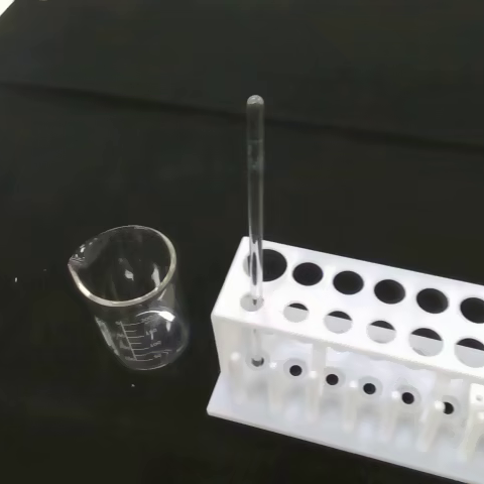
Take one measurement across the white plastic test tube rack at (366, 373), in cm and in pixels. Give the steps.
True size ≈ 13.2 cm
Opposite edges: (371, 457), (410, 271)
Size in the image = √((410 − 371)² + (457 − 271)²) = 190 px
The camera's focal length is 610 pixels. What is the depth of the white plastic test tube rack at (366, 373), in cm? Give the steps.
Depth = focal length × true size / size in the image = 610 × 13.2 / 190 = 42.4 cm
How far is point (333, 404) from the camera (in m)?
0.450
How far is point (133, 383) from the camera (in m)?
0.467
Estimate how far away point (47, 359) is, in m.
0.480
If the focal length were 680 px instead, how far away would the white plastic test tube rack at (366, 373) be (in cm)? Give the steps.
Depth = focal length × true size / size in the image = 680 × 13.2 / 190 = 47.2 cm
